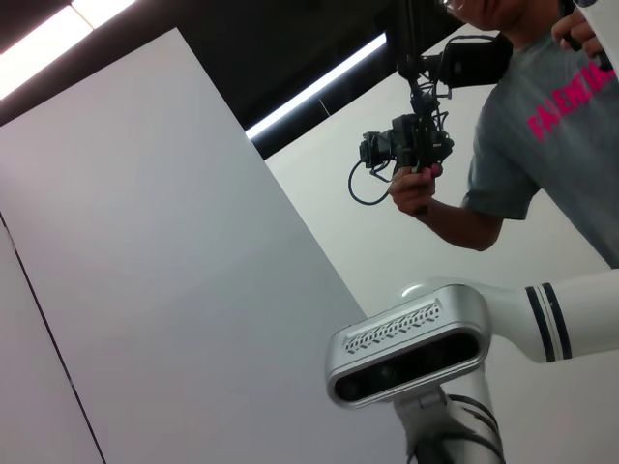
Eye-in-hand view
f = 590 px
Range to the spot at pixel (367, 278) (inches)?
91.0 in.
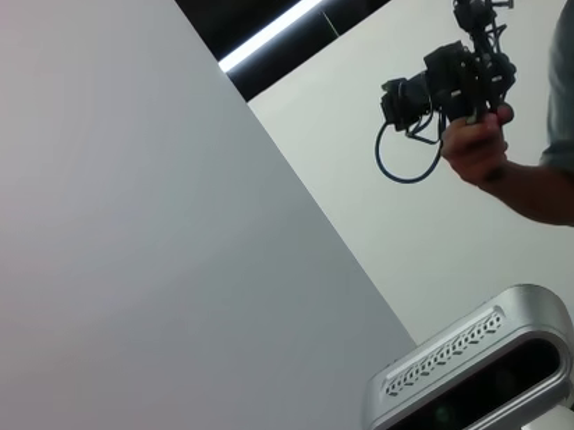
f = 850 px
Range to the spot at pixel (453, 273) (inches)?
88.1 in.
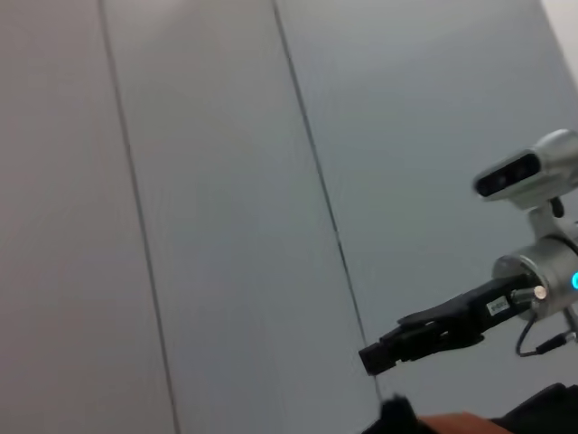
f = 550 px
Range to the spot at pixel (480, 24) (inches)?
32.4 in.
